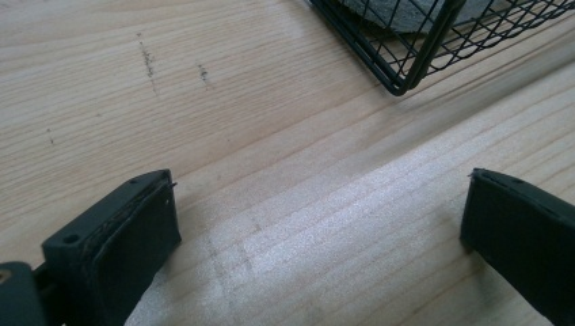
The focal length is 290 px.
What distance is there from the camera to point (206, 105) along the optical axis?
0.395ft

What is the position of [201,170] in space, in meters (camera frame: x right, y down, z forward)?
(-0.031, 0.003, 0.107)

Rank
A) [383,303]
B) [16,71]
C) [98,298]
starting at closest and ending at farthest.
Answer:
[98,298], [383,303], [16,71]

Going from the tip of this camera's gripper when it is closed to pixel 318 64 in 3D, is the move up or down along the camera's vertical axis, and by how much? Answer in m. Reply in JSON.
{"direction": "up", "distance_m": 0.050}

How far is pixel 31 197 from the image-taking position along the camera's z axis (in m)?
0.10

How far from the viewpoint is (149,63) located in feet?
0.43

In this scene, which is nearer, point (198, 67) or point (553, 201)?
point (553, 201)

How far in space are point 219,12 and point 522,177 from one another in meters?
0.15

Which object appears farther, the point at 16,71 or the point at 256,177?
the point at 16,71

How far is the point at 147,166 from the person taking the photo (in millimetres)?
108

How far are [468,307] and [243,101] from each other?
0.11 m

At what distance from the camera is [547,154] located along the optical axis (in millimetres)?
111

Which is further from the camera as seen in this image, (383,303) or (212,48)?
(212,48)

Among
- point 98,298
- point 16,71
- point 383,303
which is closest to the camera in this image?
point 98,298

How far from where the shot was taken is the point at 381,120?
118mm

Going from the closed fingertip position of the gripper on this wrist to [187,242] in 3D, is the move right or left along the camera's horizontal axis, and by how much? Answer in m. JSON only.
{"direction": "left", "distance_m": 0.043}

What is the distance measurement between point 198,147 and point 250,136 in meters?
0.02

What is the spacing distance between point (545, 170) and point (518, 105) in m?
0.03

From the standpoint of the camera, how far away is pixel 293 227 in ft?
0.32

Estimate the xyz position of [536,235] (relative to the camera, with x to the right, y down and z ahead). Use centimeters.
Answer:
(5.5, 1.6, 6.4)

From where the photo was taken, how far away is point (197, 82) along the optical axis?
0.13 metres

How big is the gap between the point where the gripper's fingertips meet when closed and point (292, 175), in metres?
0.01

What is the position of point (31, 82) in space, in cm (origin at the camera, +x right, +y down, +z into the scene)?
(-11.0, -3.5, 12.5)

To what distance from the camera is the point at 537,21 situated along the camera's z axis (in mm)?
142

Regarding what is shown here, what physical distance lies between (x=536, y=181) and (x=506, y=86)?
0.04 metres

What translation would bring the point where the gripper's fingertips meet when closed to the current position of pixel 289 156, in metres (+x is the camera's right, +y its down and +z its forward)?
(-0.009, -0.009, -0.002)
